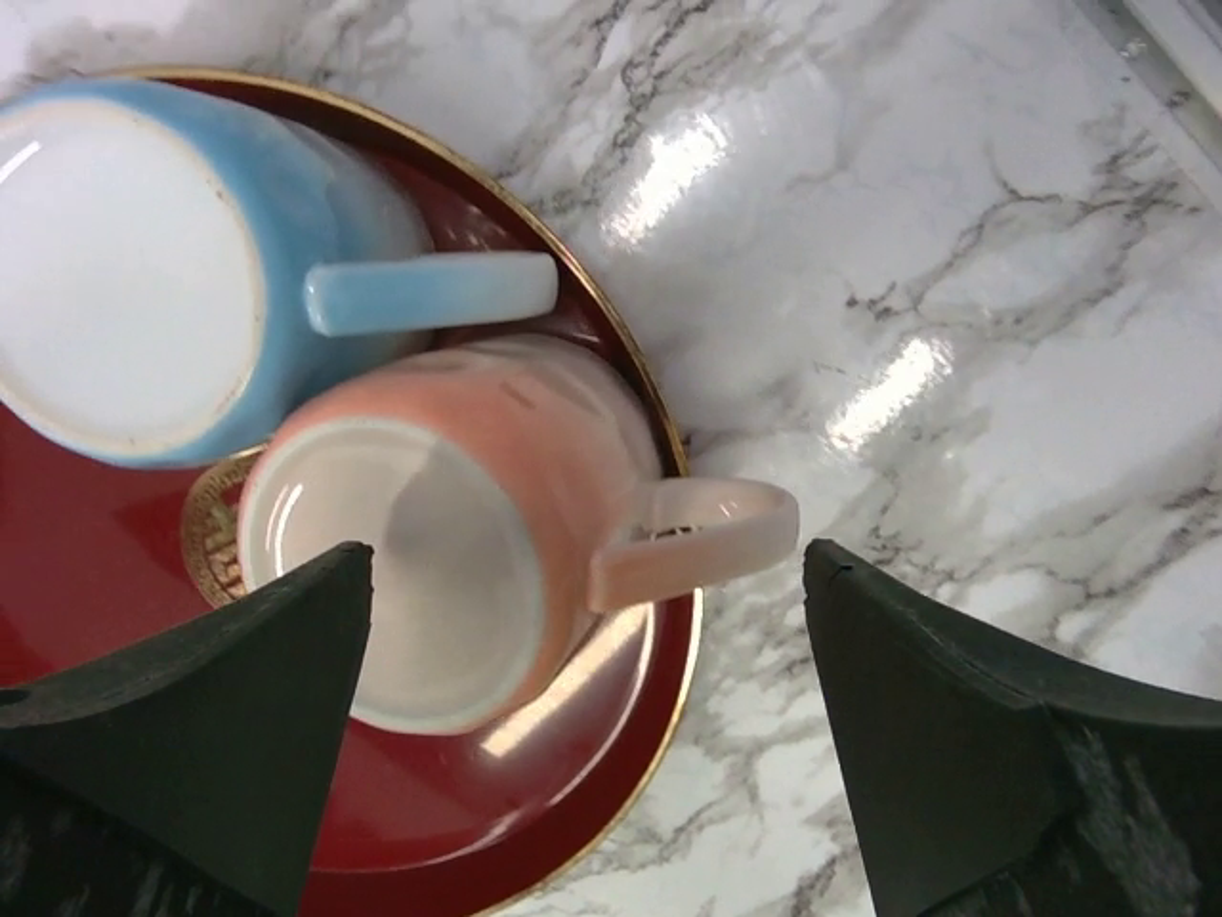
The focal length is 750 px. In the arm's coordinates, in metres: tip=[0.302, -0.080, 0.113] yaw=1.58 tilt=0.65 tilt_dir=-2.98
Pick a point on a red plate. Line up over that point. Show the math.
Red plate: pixel (440, 826)
Going straight down, the gripper lands at: (589, 553)
Offset right in the picture ≈ -0.077 m
Offset up in the picture ≈ -0.150 m
Picture right, in the arm's axes = (cos(yaw), sin(yaw)) = (cos(1.58), sin(1.58)) = (-0.009, 1.000)
Picture up, in the arm's axes = (-sin(yaw), cos(yaw)) = (-1.000, -0.009)
Move = offset right × picture right + offset up × picture up = -0.077 × (-0.009, 1.000) + (-0.150) × (-1.000, -0.009) = (0.151, -0.076) m
Target = tip + move = (0.302, -0.080) + (0.151, -0.076) = (0.453, -0.156) m
Length of the move = √(0.151² + (-0.076)²) = 0.169 m
Lined up before moving (within 0.02 m)? 0.169 ≥ 0.02, so no
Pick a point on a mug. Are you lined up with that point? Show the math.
Mug: pixel (493, 467)
Going straight down, the gripper lands at: (589, 553)
Offset right in the picture ≈ -0.018 m
Offset up in the picture ≈ 0.019 m
Picture right, in the arm's axes = (cos(yaw), sin(yaw)) = (cos(1.58), sin(1.58)) = (-0.009, 1.000)
Picture up, in the arm's axes = (-sin(yaw), cos(yaw)) = (-1.000, -0.009)
Move = offset right × picture right + offset up × picture up = -0.018 × (-0.009, 1.000) + 0.019 × (-1.000, -0.009) = (-0.019, -0.018) m
Target = tip + move = (0.302, -0.080) + (-0.019, -0.018) = (0.283, -0.098) m
Length of the move = √((-0.019)² + (-0.018)²) = 0.026 m
Lined up (within 0.02 m)? 0.026 ≥ 0.02, so no
